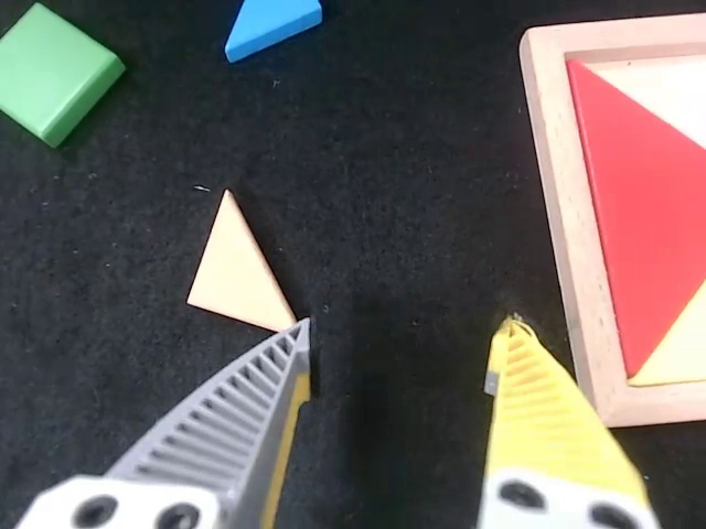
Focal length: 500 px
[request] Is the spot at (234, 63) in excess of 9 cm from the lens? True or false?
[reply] true
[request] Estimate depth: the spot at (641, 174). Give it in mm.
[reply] 146 mm
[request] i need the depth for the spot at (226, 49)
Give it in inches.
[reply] 6.3 in
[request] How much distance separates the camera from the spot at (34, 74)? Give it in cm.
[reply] 15.5 cm
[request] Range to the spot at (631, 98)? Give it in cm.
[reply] 15.1 cm
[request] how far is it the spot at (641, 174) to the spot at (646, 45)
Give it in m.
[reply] 0.043 m
